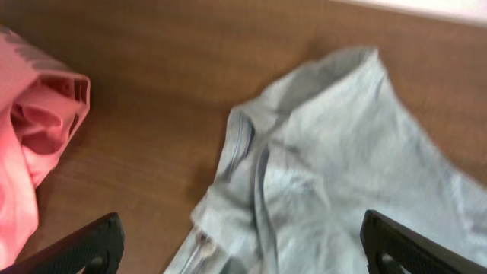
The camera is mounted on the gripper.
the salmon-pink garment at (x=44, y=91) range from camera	0.199 m
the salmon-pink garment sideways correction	0.162 m left
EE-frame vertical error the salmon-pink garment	0.018 m up
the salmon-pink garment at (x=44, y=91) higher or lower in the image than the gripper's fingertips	higher
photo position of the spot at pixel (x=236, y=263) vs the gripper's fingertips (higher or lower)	lower
